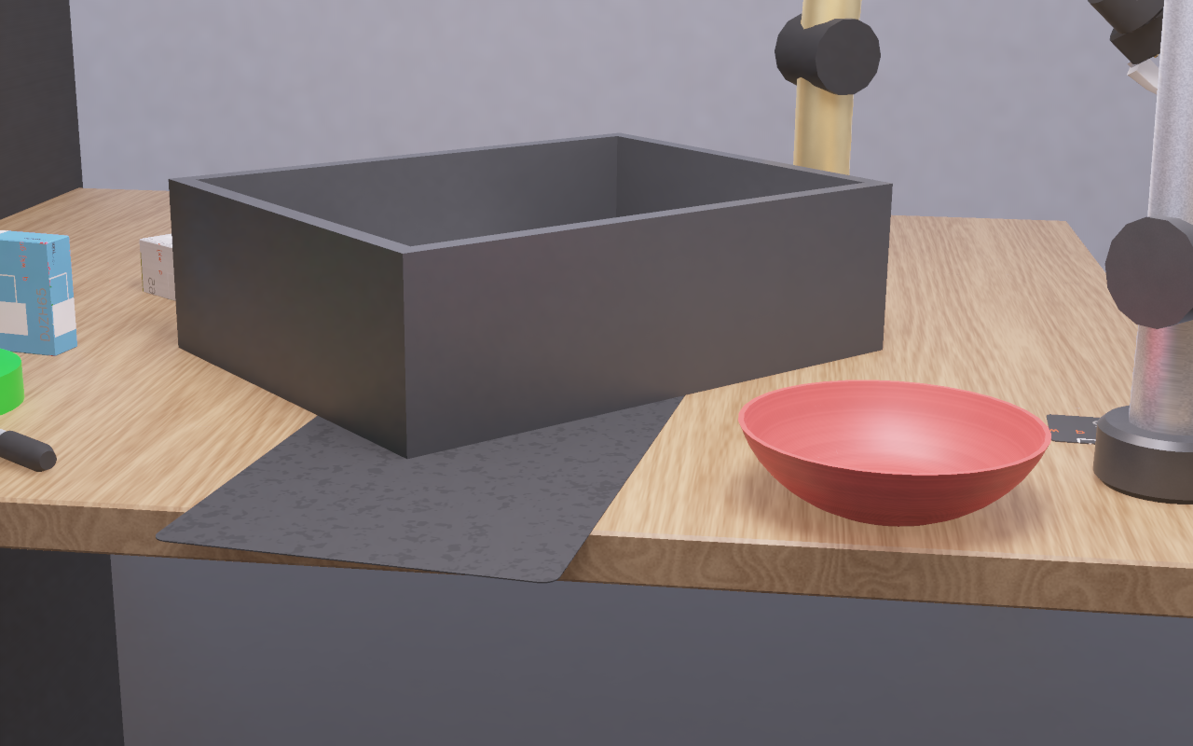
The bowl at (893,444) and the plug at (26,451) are 48.5cm apart.
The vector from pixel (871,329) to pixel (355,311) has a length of 39.5cm.
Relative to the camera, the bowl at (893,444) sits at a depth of 95.9cm.
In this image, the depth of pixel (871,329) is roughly 119.3cm.
